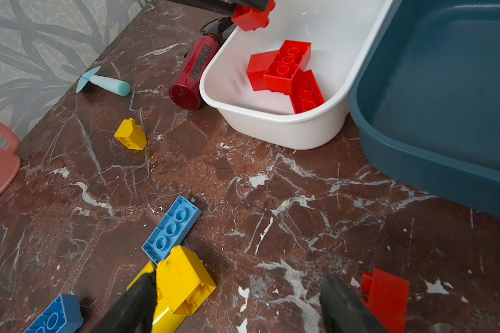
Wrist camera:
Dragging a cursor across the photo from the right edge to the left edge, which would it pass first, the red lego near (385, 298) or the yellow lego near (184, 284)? the red lego
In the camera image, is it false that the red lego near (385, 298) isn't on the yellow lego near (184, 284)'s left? no
